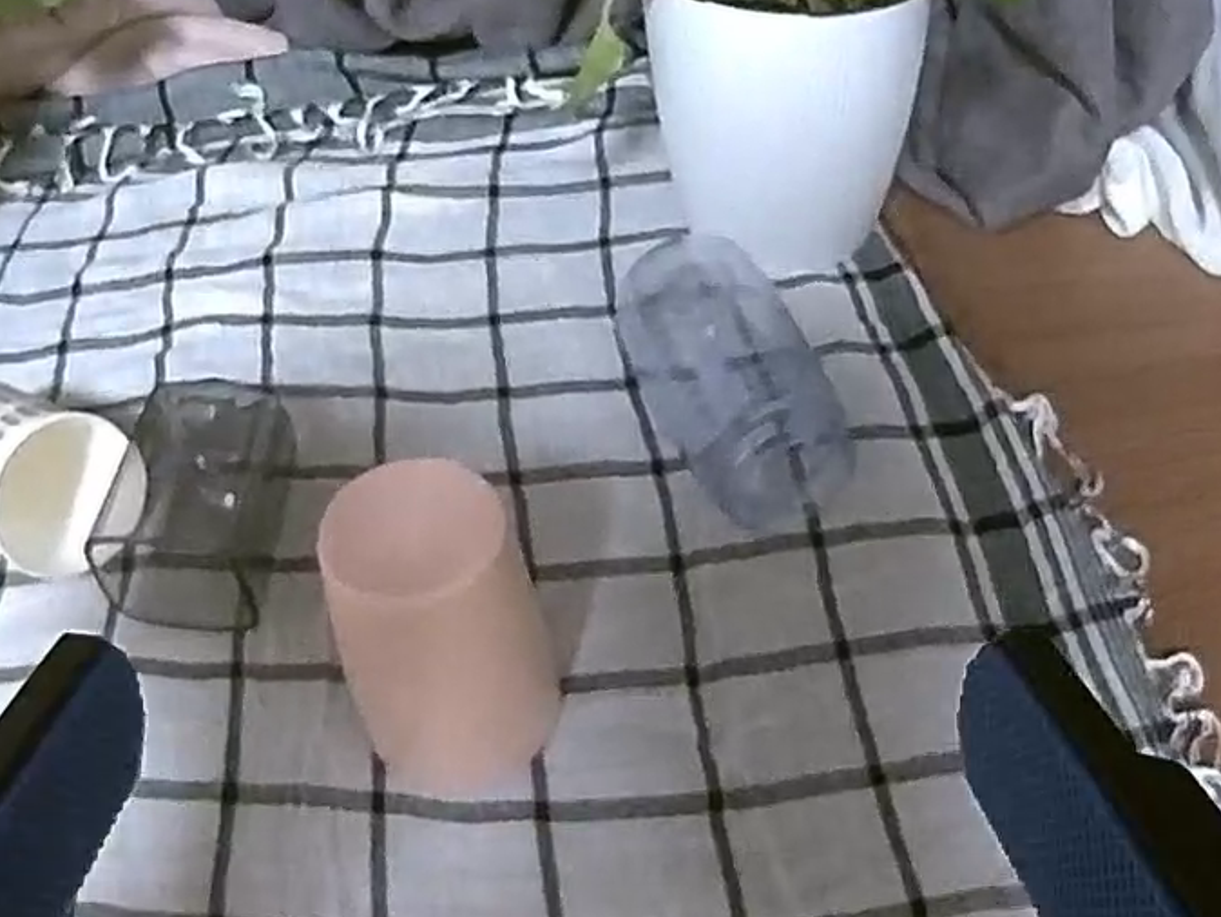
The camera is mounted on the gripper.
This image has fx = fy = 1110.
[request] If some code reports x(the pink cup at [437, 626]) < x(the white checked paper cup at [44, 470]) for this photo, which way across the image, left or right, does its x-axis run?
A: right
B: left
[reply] B
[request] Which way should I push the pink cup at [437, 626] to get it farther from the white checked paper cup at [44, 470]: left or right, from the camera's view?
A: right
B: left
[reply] A
